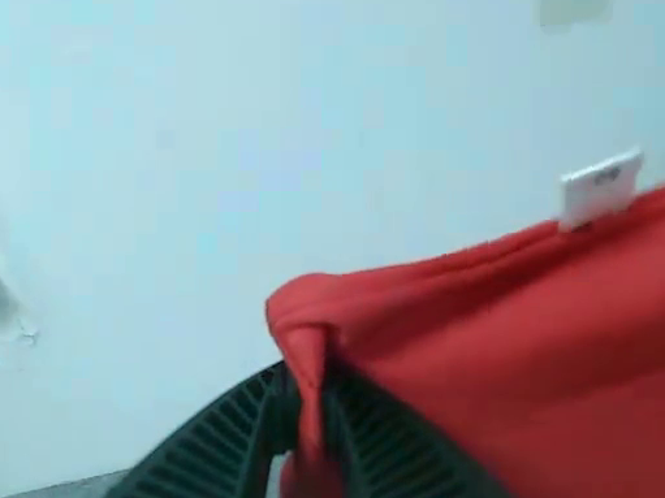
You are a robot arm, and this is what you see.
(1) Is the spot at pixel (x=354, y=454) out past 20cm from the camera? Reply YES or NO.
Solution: NO
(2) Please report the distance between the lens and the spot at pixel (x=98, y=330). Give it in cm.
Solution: About 58.8cm from the camera.
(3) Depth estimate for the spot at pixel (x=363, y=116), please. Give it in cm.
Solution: The spot at pixel (x=363, y=116) sits about 52.1cm away.
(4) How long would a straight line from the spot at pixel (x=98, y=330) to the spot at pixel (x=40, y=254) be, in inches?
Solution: approx 3.7in
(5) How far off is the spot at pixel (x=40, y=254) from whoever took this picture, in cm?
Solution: Roughly 55.0cm from the viewpoint.
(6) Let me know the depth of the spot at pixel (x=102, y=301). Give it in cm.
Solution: 57.4cm from the camera.
